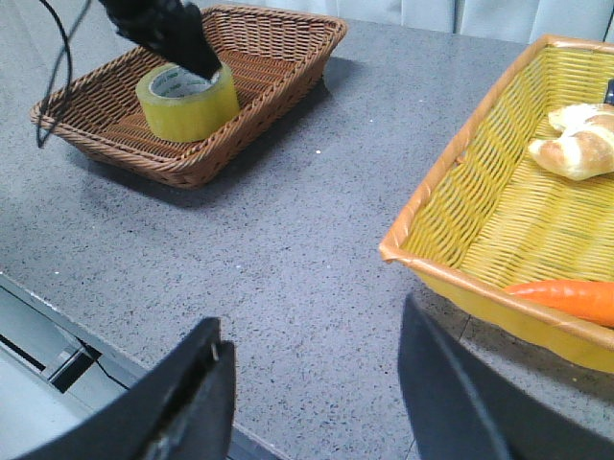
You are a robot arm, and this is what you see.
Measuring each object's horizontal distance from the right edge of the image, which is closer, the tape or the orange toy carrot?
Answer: The orange toy carrot.
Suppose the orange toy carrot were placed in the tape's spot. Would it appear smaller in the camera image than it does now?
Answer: Yes.
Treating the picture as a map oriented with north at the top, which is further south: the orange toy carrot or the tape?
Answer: The orange toy carrot.
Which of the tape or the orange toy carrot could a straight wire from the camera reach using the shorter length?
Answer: The orange toy carrot.
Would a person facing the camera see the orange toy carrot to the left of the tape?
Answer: Yes.
